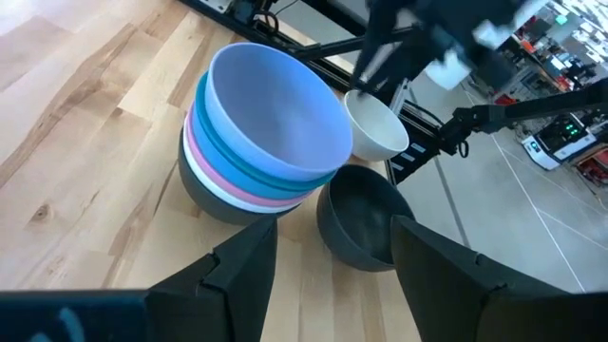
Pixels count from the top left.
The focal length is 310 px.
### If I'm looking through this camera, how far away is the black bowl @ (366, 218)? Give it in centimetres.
44 centimetres.

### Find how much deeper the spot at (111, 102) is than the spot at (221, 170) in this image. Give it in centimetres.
11 centimetres.

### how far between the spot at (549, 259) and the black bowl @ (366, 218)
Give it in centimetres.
316 centimetres.

